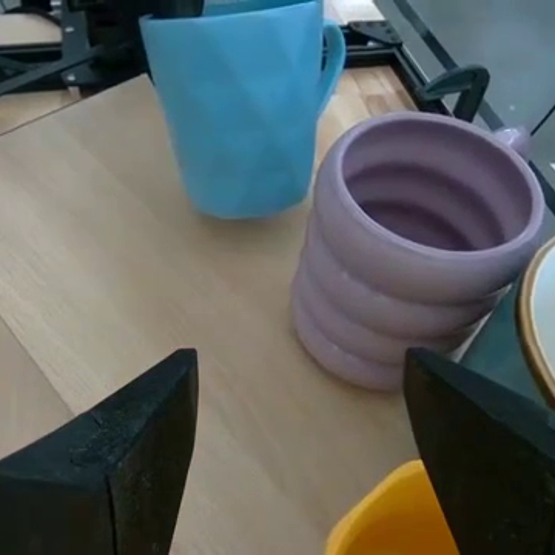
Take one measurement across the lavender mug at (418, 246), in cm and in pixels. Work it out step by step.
Physical size ≈ 12.2 cm
Endpoints: (387, 388), (447, 117)
Size in the image = sqrt((447 - 387)^2 + (388 - 117)^2) = 278 px
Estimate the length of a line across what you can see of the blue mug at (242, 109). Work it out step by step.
Physical size ≈ 8.9 cm
Endpoints: (169, 123), (331, 93)
Size in the image = sqrt((331 - 169)^2 + (123 - 93)^2) = 165 px
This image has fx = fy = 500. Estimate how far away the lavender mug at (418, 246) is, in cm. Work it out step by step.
Distance from the camera = focal length * physical size / size in the image = 500 * 12.2 / 278 = 21.9 cm
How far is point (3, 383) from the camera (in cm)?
39.1
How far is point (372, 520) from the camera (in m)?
0.137
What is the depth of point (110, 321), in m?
0.265
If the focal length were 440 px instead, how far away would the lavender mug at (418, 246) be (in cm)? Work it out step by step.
Distance from the camera = focal length * physical size / size in the image = 440 * 12.2 / 278 = 19.3 cm
